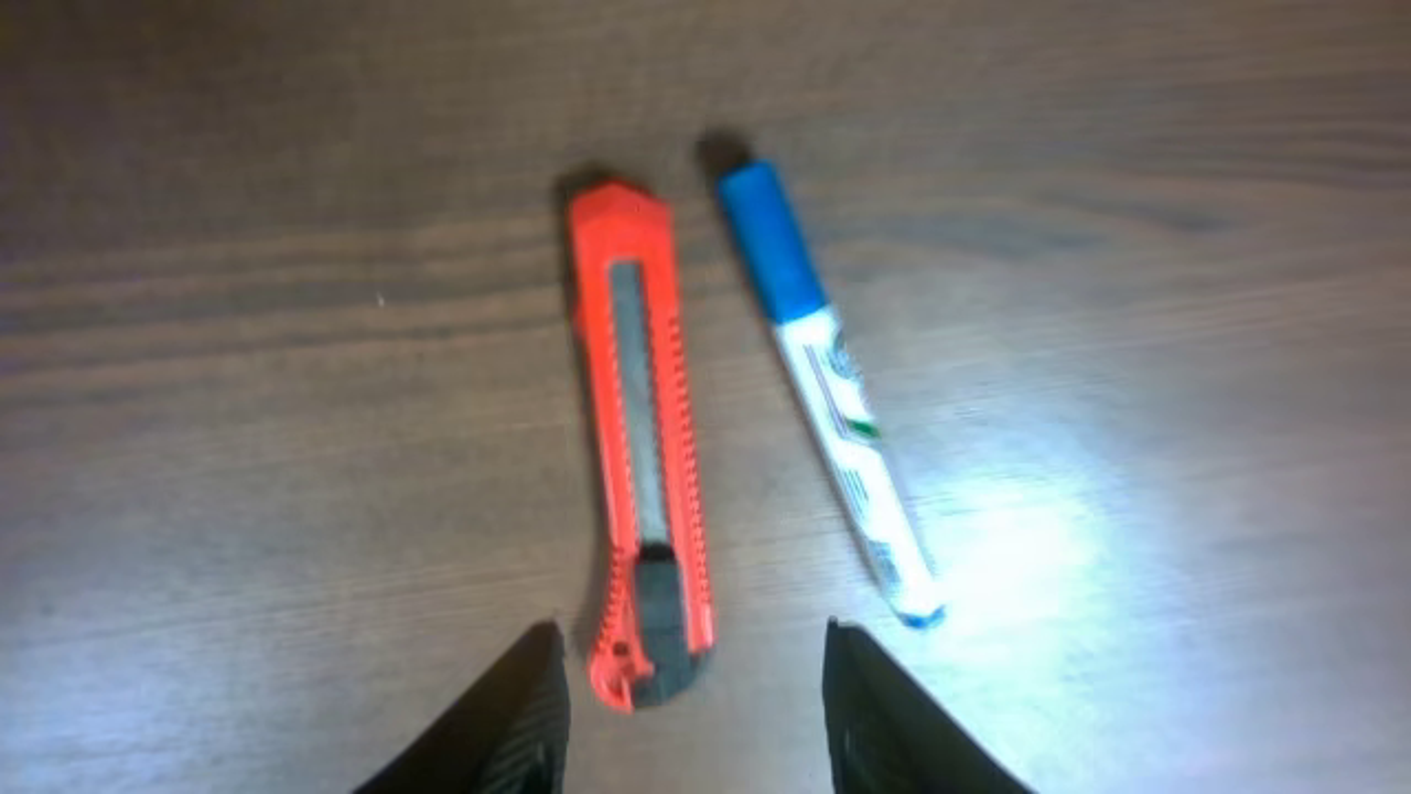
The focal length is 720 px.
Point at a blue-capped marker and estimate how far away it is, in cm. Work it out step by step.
Location: (825, 376)
Edges: (804, 407), (860, 386)
Apparent span = √((860 - 804)² + (407 - 386)²) = 60 px
Actual span ≈ 1.5 cm
Distance from the camera = focal length · actual span / apparent span = 720 · 1.5 / 60 = 18.0 cm
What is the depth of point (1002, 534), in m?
0.215
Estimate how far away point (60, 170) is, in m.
0.167
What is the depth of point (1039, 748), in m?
0.240
